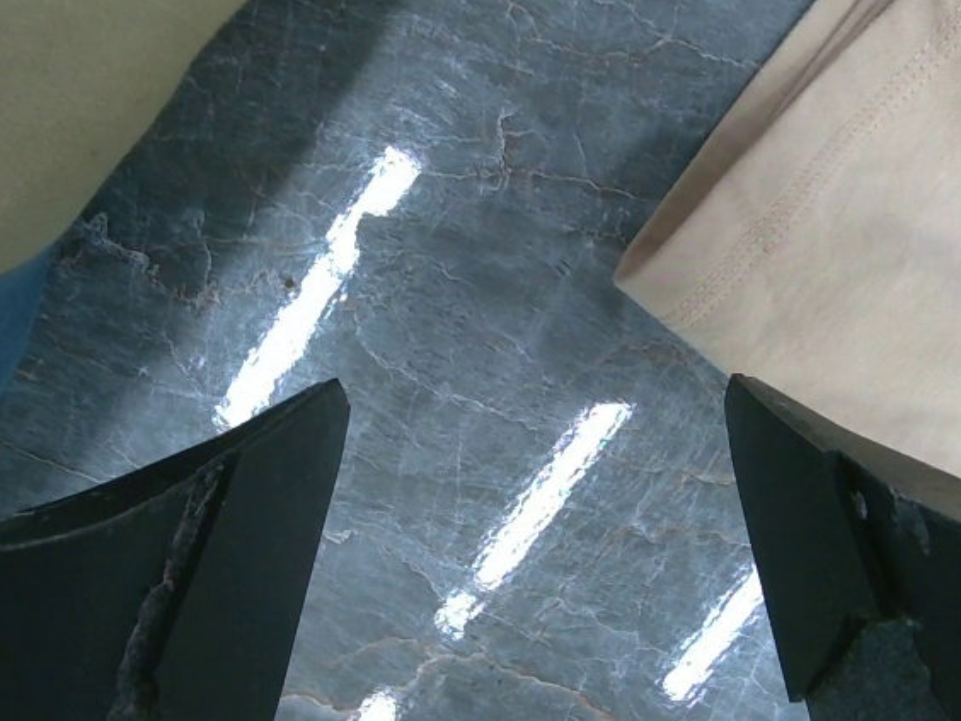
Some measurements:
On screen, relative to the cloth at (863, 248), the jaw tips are lower.
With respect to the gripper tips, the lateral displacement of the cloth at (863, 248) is 96mm to the right.
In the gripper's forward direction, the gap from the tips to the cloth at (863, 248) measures 58mm.
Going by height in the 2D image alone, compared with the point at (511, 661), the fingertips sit higher.
